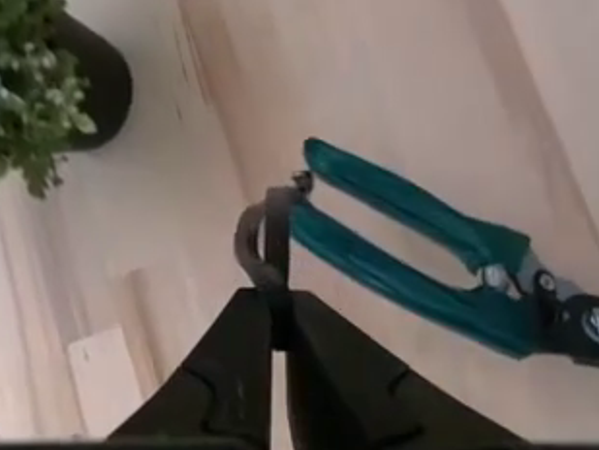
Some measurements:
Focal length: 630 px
Query: When you look at this photo, can you tell me which of the two, the pruning shears located at x=477, y=266 or the spot at x=30, y=394, is positioned farther away from the camera that took it?
Result: The spot at x=30, y=394
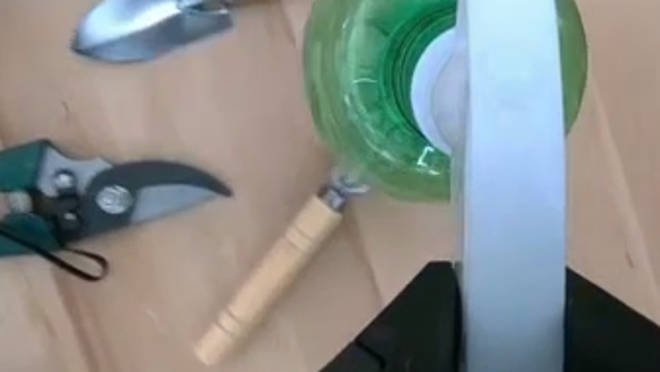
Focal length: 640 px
Query: When you look at this photo, can you tell me which of the two, the spot at x=425, y=181 or the spot at x=641, y=124, is positioned farther away from the camera that took it?
Result: The spot at x=641, y=124
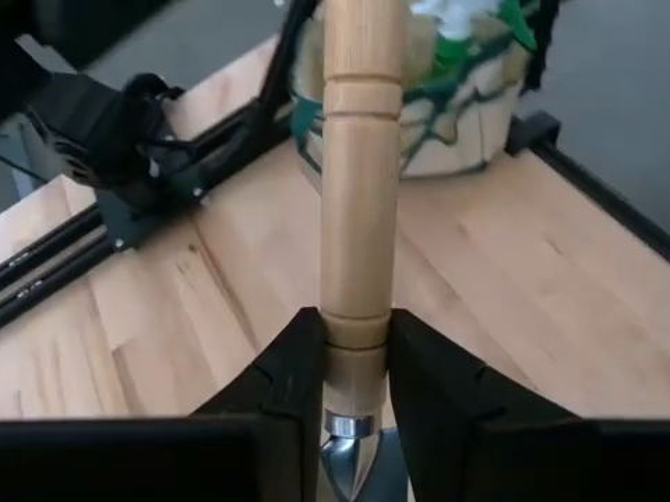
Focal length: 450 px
Query: When you look at this photo, can you tell me which of the two, the metal ferrule located at x=345, y=427 or the spot at x=503, y=53, is positioned farther away from the camera that took it?
Result: The spot at x=503, y=53
